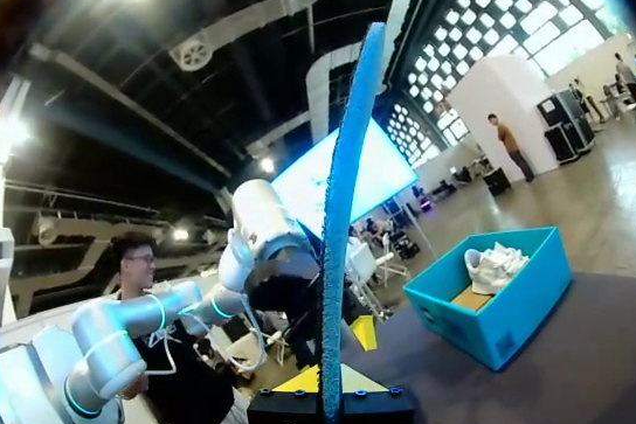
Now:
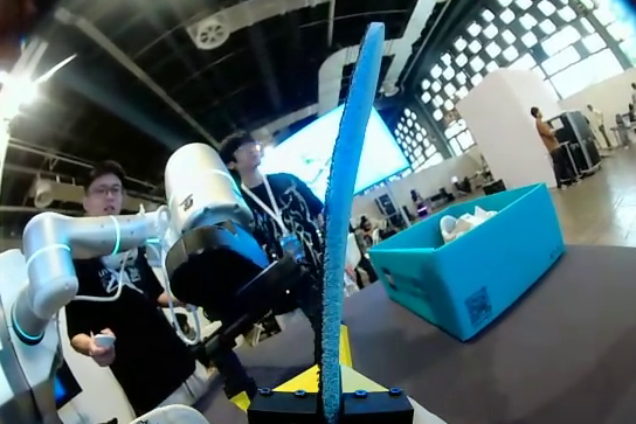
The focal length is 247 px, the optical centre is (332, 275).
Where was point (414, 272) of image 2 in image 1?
[454, 321]
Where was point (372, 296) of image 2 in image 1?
[407, 324]
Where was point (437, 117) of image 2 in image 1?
[428, 109]
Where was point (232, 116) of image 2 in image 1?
[225, 133]
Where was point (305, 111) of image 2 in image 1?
[297, 120]
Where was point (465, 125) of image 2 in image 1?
[457, 114]
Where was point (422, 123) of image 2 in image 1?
[414, 117]
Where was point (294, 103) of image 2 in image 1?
[284, 113]
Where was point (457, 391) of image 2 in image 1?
[494, 412]
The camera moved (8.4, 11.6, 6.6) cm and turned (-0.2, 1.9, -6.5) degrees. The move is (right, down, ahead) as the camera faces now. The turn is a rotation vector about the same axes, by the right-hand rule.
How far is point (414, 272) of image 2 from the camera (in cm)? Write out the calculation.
Same point in image 1: (454, 321)
Lens distortion: too large to triangulate
Estimated depth ~ 38.0 cm
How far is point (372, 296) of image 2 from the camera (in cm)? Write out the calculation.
Same point in image 1: (407, 324)
Lens distortion: small
With the camera's turn undone = (407, 324) rotated by (0.2, -1.9, 6.5) degrees = (392, 330)
Disparity in y = 330 - 296 = 34 px
Pixels from centre = 330 - 275 = 55 px
Depth = (focal length * move down - pixels from centre * move ahead) / disparity = (247 * 11.6 - 55 * 6.6) / 34 = (2865.2 - 363) / 34 = 2502.2 / 34 = 73.6 cm
